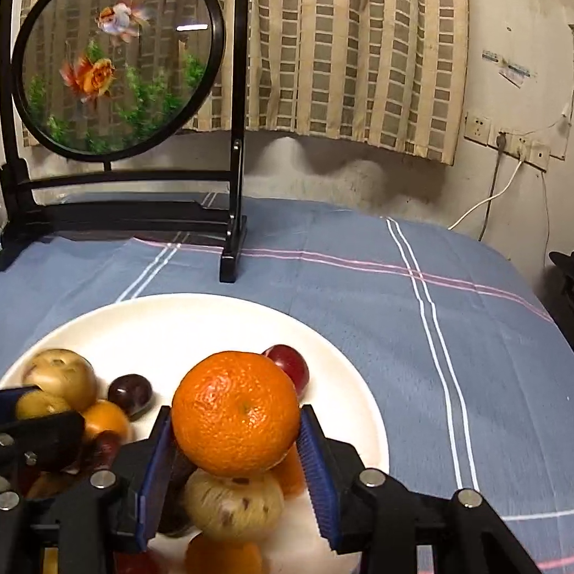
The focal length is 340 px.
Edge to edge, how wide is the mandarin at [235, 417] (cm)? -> 4.1 centimeters
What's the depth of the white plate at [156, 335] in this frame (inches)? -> 10.5 inches
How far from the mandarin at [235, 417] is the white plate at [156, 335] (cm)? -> 18.1 centimeters
